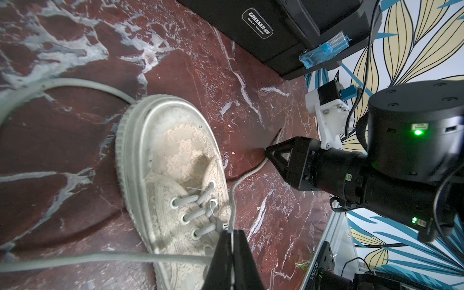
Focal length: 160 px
Operator question: how far should I jog the arm left/right and up/down to center on the black toolbox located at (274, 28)? Answer in a sentence.
The end effector points straight at the black toolbox after shifting 6.7 cm right and 12.4 cm up.
lateral delta fingertips to the shoe
Answer in a sentence.
I need to move sideways to line up with the shoe, and the move is 5.4 cm left.
Would the gripper still be short of the shoe after advancing 2.8 cm in the direction it points? Return a boolean.
True
